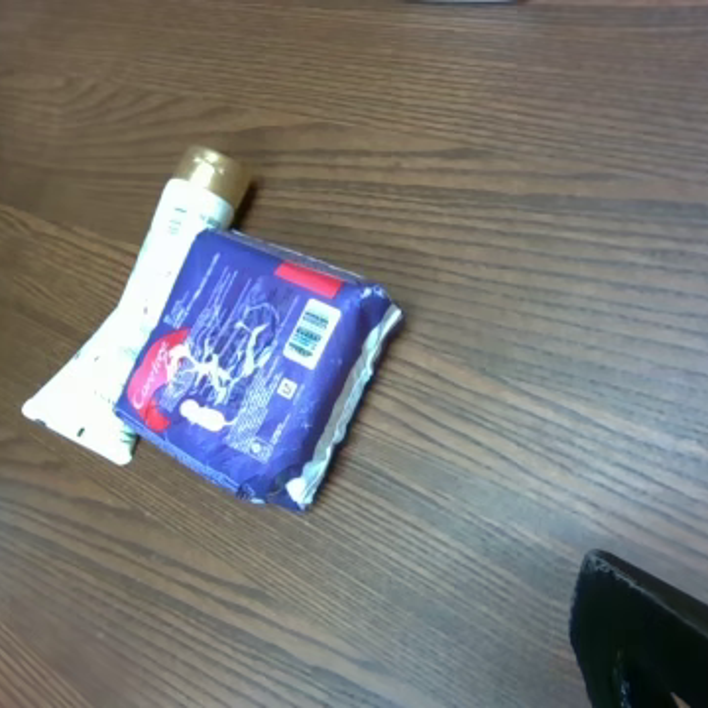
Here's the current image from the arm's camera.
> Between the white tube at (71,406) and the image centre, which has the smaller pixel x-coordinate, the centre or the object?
the object
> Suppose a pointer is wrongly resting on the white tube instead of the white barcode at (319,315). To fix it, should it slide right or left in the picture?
right
